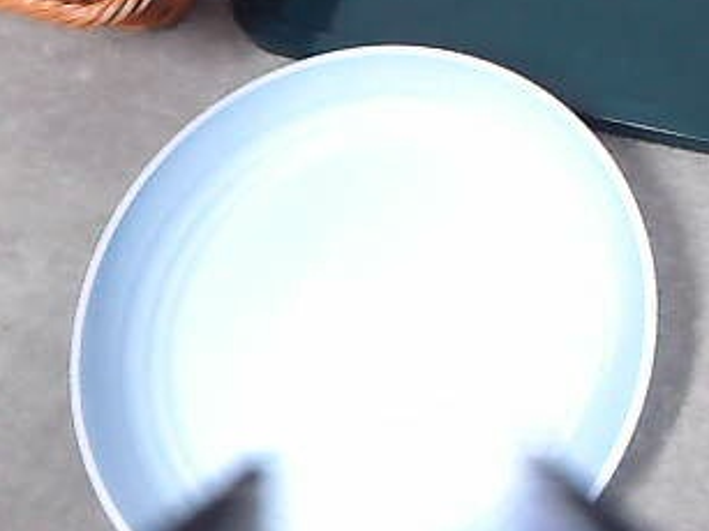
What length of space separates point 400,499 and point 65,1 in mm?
207

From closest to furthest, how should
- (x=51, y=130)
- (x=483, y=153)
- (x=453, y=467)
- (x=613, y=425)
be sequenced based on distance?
1. (x=613, y=425)
2. (x=453, y=467)
3. (x=483, y=153)
4. (x=51, y=130)

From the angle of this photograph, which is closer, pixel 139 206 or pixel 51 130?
pixel 139 206

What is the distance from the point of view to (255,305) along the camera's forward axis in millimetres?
378

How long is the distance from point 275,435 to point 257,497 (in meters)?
0.25

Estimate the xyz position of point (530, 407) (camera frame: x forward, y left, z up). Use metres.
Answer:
(0.333, -0.057, -0.046)

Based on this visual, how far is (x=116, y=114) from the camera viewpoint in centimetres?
42.8

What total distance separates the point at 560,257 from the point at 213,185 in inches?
5.34

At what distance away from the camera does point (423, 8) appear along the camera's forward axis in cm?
39.5

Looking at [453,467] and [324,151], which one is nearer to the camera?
[453,467]

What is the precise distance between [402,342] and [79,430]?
0.11 meters

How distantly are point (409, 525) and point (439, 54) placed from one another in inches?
6.26

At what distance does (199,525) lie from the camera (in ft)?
0.35

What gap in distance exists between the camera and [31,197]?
1.403 ft

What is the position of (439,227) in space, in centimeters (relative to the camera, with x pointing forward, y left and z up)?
(36.5, -3.0, 1.3)

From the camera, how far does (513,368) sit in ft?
1.11

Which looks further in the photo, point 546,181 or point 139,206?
point 139,206

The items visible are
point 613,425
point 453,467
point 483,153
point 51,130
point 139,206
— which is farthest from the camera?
point 51,130

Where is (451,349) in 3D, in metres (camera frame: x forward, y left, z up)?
(0.348, -0.033, -0.028)

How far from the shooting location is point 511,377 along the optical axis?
33.9cm

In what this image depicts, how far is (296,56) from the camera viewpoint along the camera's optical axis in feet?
1.33

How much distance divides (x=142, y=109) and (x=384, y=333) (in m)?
0.14

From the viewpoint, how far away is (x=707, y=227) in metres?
0.33
